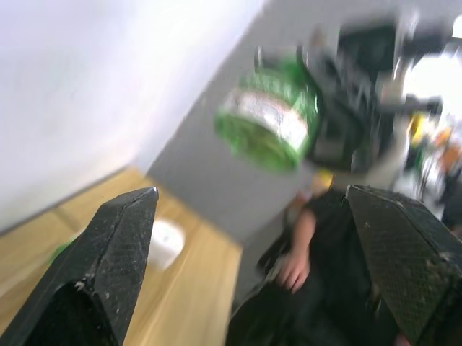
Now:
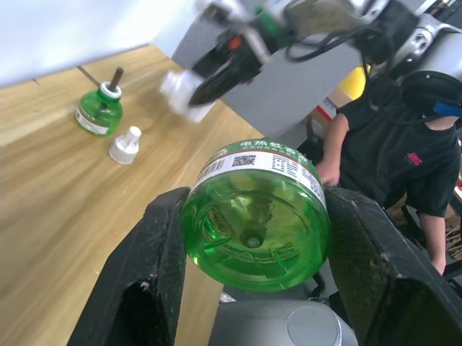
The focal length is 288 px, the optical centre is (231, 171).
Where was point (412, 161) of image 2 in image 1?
hidden
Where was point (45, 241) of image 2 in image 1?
out of view
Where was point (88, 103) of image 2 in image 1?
hidden
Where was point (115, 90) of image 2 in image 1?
hidden
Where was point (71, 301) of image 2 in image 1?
out of view
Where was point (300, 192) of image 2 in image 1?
moved
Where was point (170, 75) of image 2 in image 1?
hidden
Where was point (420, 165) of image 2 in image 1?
hidden
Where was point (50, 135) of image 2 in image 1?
[11, 301]
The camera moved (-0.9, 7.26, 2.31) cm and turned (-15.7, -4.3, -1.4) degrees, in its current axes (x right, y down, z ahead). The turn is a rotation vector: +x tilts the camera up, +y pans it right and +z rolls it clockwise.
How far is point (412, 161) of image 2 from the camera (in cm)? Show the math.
In image 1: hidden, so can't triangulate
Depth ~ 94.9 cm
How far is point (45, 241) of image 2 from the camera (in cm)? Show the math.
In image 1: out of view, so can't triangulate
Depth ~ 20.9 cm
